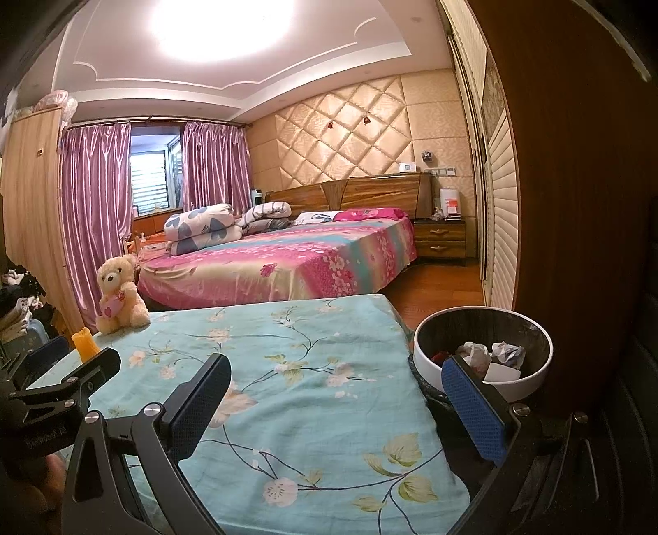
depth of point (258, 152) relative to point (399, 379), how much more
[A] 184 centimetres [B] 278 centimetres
B

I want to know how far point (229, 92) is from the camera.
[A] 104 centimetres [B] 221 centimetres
B

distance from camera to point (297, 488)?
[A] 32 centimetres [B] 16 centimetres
B

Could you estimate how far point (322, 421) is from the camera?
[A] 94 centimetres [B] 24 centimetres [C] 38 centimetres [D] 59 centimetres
B

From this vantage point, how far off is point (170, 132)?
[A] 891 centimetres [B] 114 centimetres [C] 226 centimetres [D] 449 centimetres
C

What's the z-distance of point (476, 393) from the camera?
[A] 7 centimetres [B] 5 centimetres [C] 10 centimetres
A

